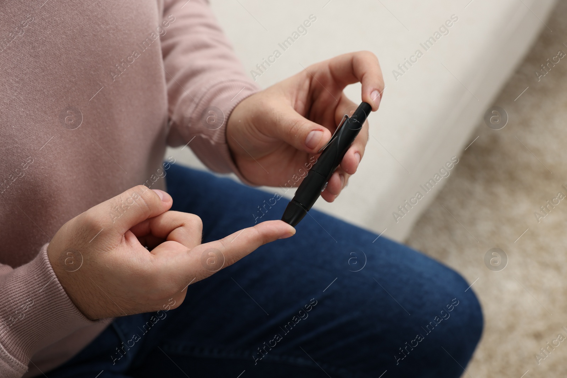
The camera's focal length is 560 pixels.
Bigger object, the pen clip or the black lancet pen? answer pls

the black lancet pen

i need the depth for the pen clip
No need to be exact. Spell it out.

sixteen inches

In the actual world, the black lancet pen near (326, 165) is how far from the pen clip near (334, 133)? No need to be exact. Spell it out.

one inch

